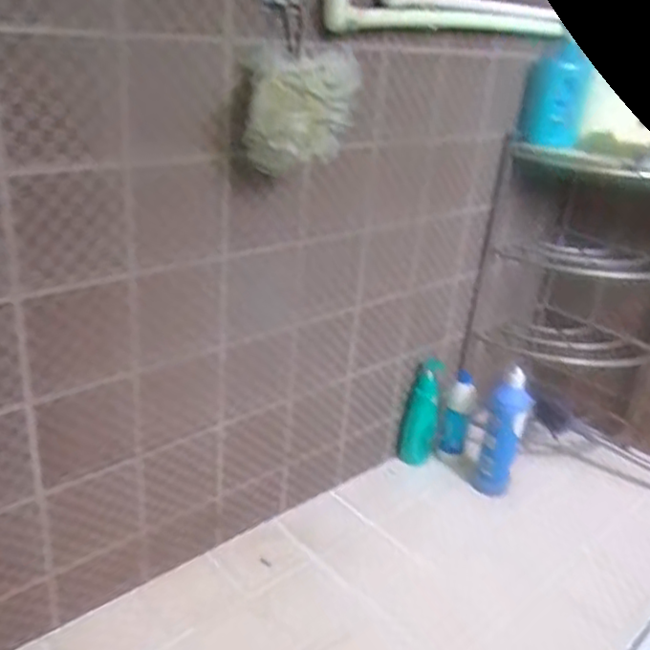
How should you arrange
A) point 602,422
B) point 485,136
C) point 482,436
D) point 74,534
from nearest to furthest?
point 74,534 → point 485,136 → point 482,436 → point 602,422

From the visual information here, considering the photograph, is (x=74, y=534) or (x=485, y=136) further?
(x=485, y=136)

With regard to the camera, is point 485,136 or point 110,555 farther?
point 485,136

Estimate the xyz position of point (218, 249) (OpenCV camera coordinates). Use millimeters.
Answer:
(-155, -109, 969)

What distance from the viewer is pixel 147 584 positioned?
1118 mm

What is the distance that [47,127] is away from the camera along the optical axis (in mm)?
729

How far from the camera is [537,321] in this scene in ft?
5.26

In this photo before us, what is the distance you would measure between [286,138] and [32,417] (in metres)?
0.49

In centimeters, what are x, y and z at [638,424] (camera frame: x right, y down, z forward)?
(73.1, 23.3, 156.0)

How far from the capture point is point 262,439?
3.898 ft

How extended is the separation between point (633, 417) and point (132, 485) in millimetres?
1148

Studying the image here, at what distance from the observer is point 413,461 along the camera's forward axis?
4.963ft

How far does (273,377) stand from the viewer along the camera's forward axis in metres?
1.15

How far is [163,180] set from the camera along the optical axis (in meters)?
0.87

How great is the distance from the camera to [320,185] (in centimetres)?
103.5

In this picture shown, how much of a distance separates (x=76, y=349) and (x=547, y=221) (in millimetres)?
1052

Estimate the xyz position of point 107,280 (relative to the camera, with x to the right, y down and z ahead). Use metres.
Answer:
(-0.284, -0.058, 0.871)

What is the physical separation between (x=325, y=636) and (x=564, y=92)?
3.533 ft

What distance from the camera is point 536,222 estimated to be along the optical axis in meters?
1.47

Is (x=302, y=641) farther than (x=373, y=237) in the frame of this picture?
No

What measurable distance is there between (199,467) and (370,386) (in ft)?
1.34

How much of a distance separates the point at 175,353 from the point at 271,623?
464 mm

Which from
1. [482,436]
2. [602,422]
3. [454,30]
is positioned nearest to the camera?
[454,30]
